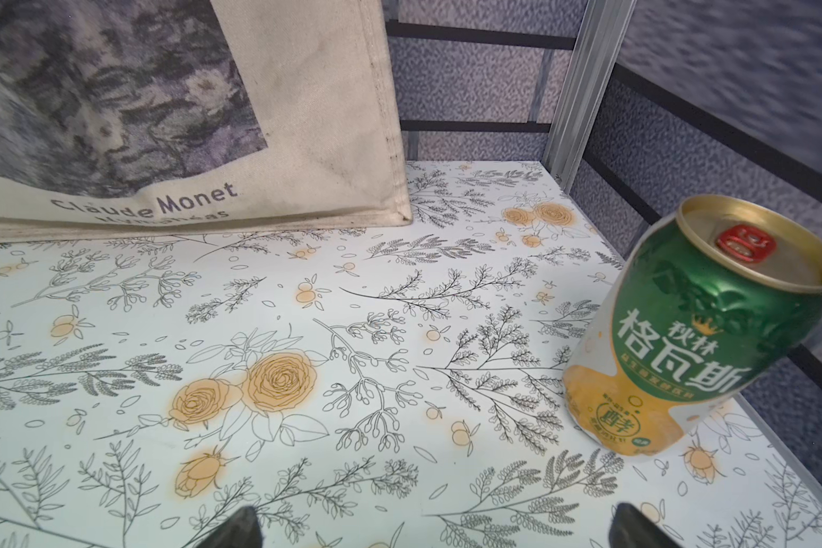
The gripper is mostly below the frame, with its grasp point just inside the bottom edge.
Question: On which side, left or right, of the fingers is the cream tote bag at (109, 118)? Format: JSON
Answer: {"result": "left"}

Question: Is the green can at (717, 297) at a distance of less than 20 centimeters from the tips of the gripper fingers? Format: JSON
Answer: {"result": true}

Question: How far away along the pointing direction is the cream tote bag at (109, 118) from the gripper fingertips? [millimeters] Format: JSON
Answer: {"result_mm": 148}

